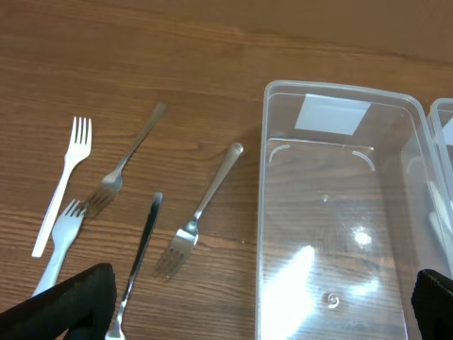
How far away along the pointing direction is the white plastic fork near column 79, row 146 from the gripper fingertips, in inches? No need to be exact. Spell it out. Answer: Eleven inches
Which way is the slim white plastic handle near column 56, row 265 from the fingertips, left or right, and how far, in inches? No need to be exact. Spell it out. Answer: Left by nine inches
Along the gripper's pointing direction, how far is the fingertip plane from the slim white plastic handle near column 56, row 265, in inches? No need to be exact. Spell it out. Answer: Seven inches
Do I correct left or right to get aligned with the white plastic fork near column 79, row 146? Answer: Left
